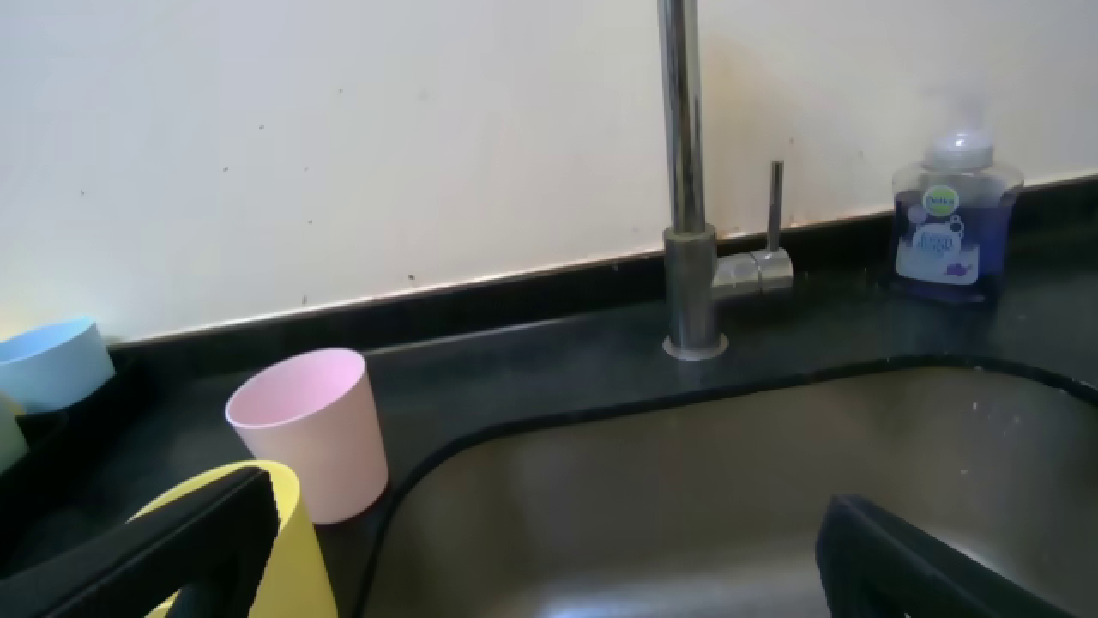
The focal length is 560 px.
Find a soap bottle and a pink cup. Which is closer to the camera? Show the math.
Soap bottle: pixel (954, 189), depth ≈ 43.6 cm
Pink cup: pixel (299, 385), depth ≈ 34.2 cm
Compare the depths: 34.2 < 43.6
Closer to the camera: pink cup
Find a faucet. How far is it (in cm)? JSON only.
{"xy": [707, 280], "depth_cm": 40.9}
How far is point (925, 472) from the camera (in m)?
0.420
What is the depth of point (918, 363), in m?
0.397
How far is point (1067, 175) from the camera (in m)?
0.513
